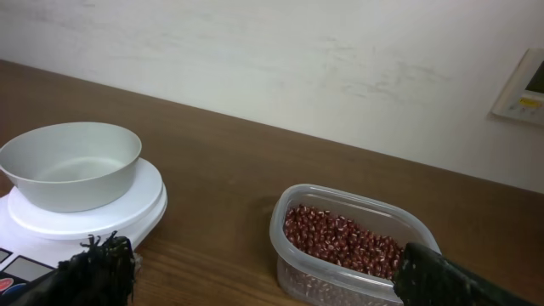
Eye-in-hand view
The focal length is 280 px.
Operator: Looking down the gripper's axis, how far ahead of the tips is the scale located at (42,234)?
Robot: 119 mm
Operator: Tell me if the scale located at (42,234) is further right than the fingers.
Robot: No
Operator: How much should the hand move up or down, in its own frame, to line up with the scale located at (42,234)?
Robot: Down 97 mm
